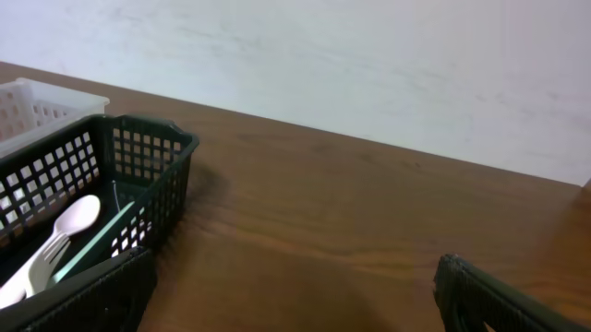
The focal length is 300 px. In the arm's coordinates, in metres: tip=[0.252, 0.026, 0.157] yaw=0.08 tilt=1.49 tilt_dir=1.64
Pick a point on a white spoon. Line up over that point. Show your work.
White spoon: at (77, 218)
Going straight down, the gripper lands: below the image
Error right in the image ≈ -0.200 m
Error up in the image ≈ 0.166 m
Image right, in the arm's axes = (cos(yaw), sin(yaw)) = (cos(0.08), sin(0.08)) = (0.997, 0.080)
Image up, in the arm's axes = (-sin(yaw), cos(yaw)) = (-0.080, 0.997)
Move = error right × image right + error up × image up = -0.200 × (0.997, 0.080) + 0.166 × (-0.080, 0.997) = (-0.213, 0.150) m
Goal = tip + move = (0.252, 0.026) + (-0.213, 0.150) = (0.039, 0.176) m
Length of the move = √((-0.213)² + 0.150²) = 0.261 m
Lined up before the move (within 0.02 m)? 0.261 ≥ 0.02, so no
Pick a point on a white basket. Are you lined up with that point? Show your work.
White basket: at (42, 106)
Going straight down, the gripper lands: below the image
Error right in the image ≈ -0.304 m
Error up in the image ≈ 0.287 m
Image right, in the arm's axes = (cos(yaw), sin(yaw)) = (cos(0.08), sin(0.08)) = (0.997, 0.080)
Image up, in the arm's axes = (-sin(yaw), cos(yaw)) = (-0.080, 0.997)
Move = error right × image right + error up × image up = -0.304 × (0.997, 0.080) + 0.287 × (-0.080, 0.997) = (-0.326, 0.262) m
Goal = tip + move = (0.252, 0.026) + (-0.326, 0.262) = (-0.074, 0.288) m
Length of the move = √((-0.326)² + 0.262²) = 0.418 m
Lined up (within 0.02 m)? 0.418 ≥ 0.02, so no
